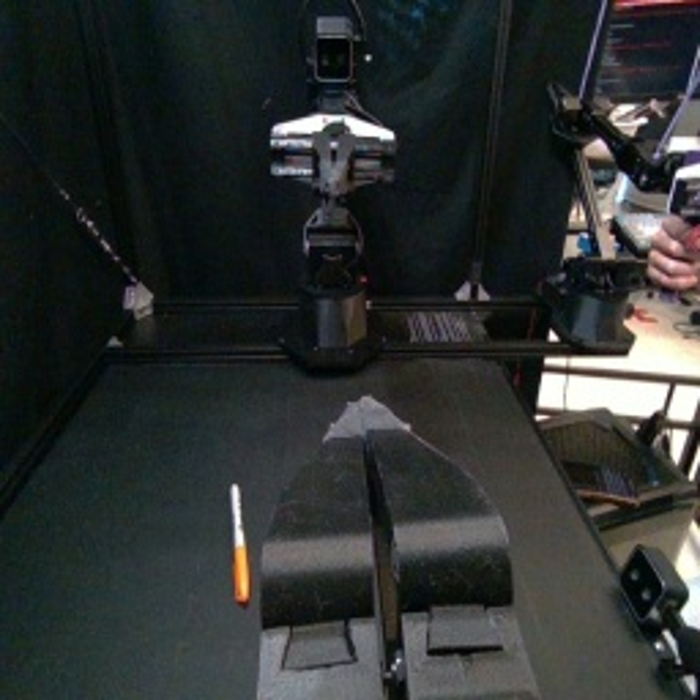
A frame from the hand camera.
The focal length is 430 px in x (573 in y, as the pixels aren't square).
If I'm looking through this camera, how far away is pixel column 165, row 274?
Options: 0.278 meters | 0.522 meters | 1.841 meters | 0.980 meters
0.980 meters
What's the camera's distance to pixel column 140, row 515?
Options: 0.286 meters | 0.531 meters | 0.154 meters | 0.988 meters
0.531 meters
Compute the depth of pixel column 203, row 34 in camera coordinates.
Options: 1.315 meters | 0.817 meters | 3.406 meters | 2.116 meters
0.817 meters
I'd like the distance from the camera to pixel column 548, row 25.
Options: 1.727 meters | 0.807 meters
0.807 meters
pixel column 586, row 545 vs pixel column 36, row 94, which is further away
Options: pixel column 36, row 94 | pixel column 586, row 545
pixel column 36, row 94
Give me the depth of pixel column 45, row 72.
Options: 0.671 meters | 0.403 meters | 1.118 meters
0.671 meters
